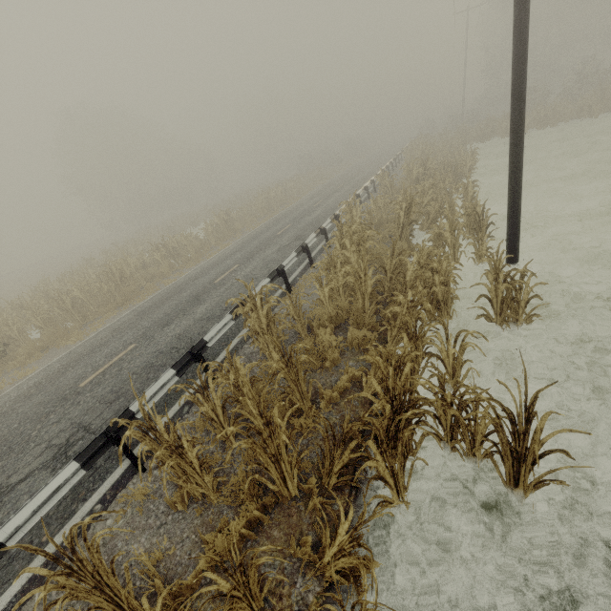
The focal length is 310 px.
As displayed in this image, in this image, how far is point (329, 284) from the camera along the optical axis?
7.08 metres

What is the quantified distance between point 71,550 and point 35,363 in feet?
37.4

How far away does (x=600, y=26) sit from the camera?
1235 inches

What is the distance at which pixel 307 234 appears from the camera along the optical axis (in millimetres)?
15117

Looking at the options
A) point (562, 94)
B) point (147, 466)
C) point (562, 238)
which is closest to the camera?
point (147, 466)

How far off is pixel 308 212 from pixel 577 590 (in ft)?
63.5

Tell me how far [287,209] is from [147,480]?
22.1m

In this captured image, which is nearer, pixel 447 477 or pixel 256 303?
pixel 447 477

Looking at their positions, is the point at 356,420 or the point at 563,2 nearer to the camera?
the point at 356,420

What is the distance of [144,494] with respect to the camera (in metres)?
4.66

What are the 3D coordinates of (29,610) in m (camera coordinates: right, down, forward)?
(-3.33, 3.68, 3.68)

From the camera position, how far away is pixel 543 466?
156 inches

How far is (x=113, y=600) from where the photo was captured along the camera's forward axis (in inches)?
121

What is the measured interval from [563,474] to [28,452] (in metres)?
9.02

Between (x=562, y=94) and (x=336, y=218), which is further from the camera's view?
(x=562, y=94)

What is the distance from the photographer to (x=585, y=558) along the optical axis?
312cm

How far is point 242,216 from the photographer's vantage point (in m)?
26.2

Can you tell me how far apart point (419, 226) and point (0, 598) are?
45.2 ft

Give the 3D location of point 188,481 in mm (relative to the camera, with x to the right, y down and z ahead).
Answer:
(-1591, 2396, 4156)

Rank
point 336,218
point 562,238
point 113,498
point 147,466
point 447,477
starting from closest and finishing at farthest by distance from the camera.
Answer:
point 447,477
point 113,498
point 147,466
point 562,238
point 336,218
